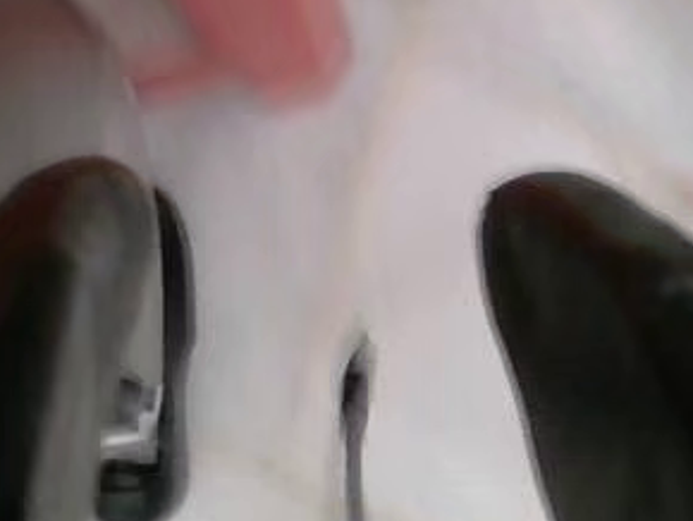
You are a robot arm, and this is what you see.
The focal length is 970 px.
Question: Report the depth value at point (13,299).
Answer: 6.7 cm

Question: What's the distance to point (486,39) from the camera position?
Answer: 57.7 cm

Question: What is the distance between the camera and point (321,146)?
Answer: 58.0 cm

